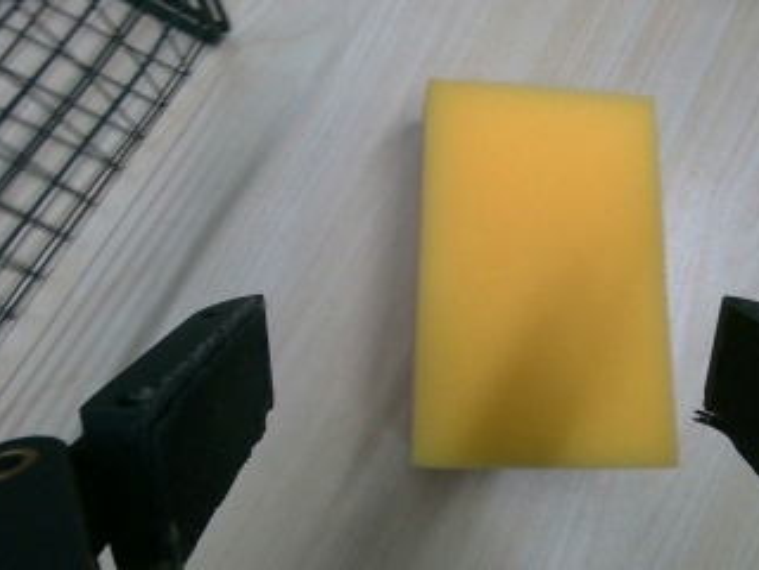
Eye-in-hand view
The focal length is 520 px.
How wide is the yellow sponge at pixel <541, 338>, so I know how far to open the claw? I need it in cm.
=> 6.8
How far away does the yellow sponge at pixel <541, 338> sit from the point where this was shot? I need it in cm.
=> 13.7
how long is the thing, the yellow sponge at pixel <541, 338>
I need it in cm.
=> 10.4
